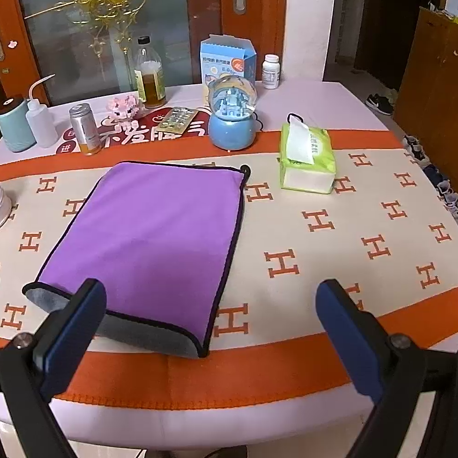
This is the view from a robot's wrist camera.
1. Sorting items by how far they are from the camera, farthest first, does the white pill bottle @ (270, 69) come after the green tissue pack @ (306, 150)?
no
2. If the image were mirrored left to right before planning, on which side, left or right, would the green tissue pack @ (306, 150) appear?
left
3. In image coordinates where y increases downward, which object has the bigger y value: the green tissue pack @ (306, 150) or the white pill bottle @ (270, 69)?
the green tissue pack
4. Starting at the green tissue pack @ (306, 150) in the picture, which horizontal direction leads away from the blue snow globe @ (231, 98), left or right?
right
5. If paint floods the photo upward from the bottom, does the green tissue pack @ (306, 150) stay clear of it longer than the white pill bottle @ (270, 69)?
no
